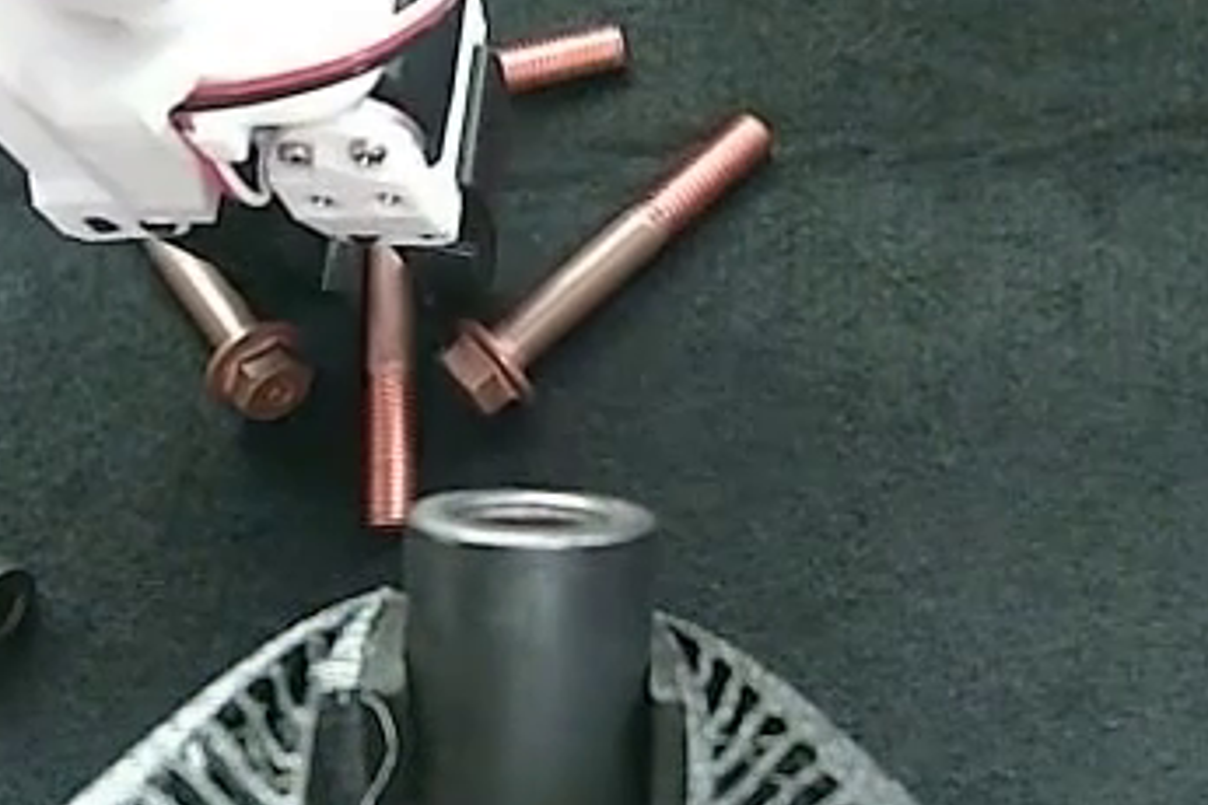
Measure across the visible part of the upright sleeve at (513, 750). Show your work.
Actual size ≈ 1.8 cm
Endpoints: (414, 750), (649, 750)
Size in the image = 649 - 414 = 235 px
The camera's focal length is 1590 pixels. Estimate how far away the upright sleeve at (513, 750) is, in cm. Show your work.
Depth = focal length · actual size / size in the image = 1590 · 1.8 / 235 = 12.2 cm
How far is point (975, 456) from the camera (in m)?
0.279
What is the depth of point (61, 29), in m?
0.202
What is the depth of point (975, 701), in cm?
26.4
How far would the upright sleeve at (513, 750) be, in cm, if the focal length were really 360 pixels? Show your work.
Depth = focal length · actual size / size in the image = 360 · 1.8 / 235 = 2.8 cm
